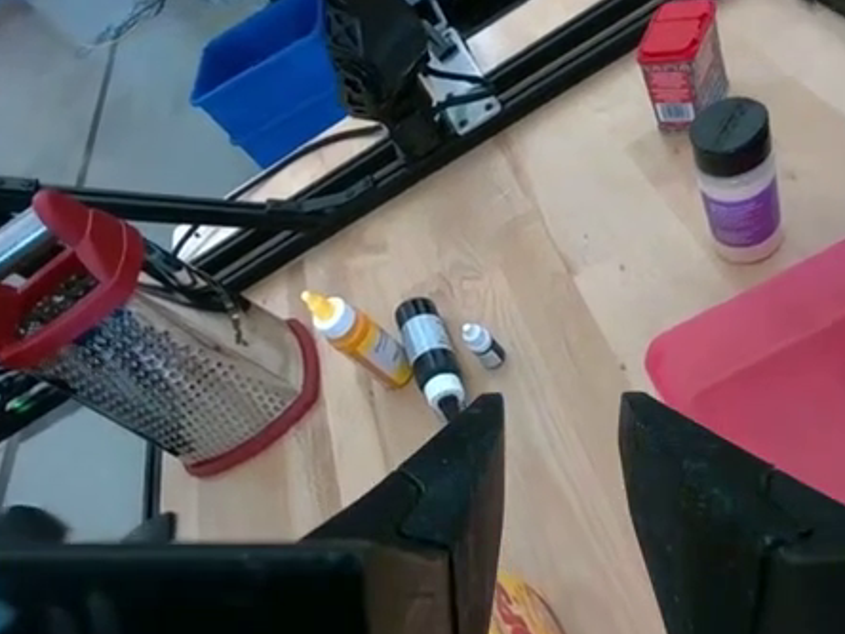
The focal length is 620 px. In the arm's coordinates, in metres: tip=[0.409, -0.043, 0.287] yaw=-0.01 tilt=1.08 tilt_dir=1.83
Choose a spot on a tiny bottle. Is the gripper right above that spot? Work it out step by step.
Tiny bottle: at (731, 130)
Going straight down, the gripper lands: below the picture
Gap right in the picture ~ 0.058 m
Gap up in the picture ~ 0.245 m
Picture right, in the arm's axes = (cos(yaw), sin(yaw)) = (cos(-0.01), sin(-0.01)) = (1.000, -0.010)
Picture up, in the arm's axes = (-sin(yaw), cos(yaw)) = (0.010, 1.000)
Move = gap right * picture right + gap up * picture up = 0.058 * (1.000, -0.010) + 0.245 * (0.010, 1.000) = (0.060, 0.244) m
New position = tip + move = (0.409, -0.043) + (0.060, 0.244) = (0.469, 0.201) m
Distance to move = sqrt(0.060**2 + 0.244**2) = 0.251 m
Lined up (within 0.02 m)? 0.251 >= 0.02, so no
